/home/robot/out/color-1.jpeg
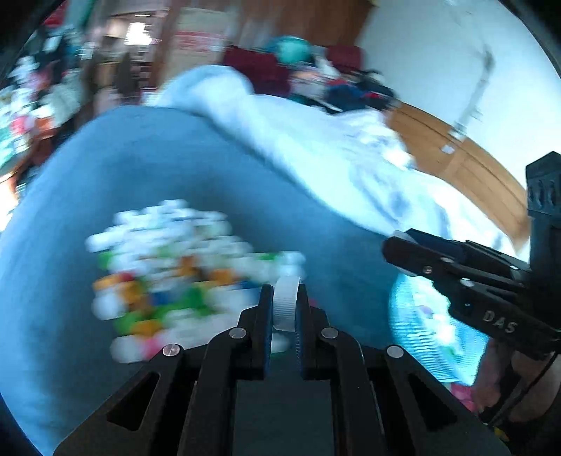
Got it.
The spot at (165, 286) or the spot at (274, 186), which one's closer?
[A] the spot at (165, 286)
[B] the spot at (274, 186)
A
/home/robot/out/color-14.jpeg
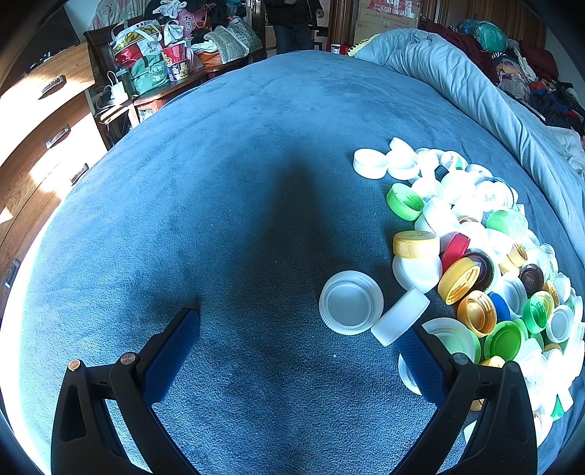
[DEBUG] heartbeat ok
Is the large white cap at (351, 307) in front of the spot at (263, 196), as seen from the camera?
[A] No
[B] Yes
B
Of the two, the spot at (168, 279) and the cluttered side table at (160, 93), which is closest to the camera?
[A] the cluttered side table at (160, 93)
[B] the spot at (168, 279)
B
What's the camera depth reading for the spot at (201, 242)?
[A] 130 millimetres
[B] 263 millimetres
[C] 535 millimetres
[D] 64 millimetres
A
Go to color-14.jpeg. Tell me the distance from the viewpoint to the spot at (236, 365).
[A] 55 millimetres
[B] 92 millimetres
B
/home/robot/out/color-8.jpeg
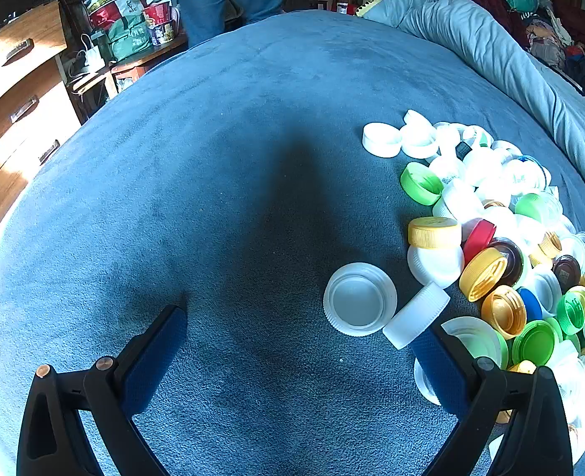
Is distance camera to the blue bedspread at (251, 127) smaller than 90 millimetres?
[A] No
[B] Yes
A
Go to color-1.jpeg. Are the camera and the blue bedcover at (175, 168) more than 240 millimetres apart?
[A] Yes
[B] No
A
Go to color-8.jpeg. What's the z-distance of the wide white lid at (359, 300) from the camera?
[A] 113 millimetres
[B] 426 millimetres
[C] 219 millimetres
A
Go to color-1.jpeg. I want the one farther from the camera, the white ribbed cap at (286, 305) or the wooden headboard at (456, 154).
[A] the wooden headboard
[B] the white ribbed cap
A
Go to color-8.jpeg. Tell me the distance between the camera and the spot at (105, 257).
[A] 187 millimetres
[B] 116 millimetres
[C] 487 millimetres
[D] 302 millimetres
B
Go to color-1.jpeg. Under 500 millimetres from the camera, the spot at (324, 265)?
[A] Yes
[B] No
A
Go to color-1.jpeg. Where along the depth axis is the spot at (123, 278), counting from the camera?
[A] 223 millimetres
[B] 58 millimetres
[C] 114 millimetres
A
